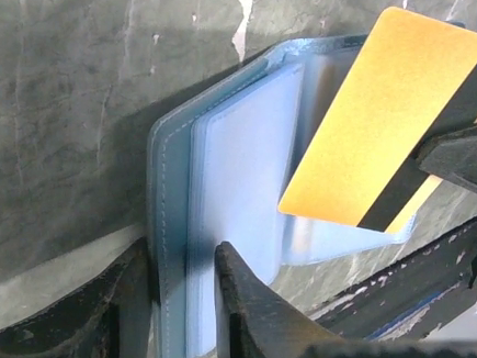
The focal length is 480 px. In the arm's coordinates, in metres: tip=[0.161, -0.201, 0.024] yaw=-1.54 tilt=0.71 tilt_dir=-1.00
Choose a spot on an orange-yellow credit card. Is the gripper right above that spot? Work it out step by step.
Orange-yellow credit card: pixel (434, 80)
Where the gripper would land: (183, 246)
Error right in the image ≈ 0.079 m
Error up in the image ≈ 0.046 m
Image right, in the arm's axes = (cos(yaw), sin(yaw)) = (cos(-1.54), sin(-1.54)) = (0.031, -1.000)
Image up, in the arm's axes = (-sin(yaw), cos(yaw)) = (1.000, 0.031)
Move = error right × image right + error up × image up = 0.079 × (0.031, -1.000) + 0.046 × (1.000, 0.031) = (0.048, -0.078) m
New position = tip + move = (0.161, -0.201) + (0.048, -0.078) = (0.209, -0.279) m
Length of the move = √(0.048² + (-0.078)²) = 0.092 m
Lined up (within 0.02 m)? 0.092 ≥ 0.02, so no
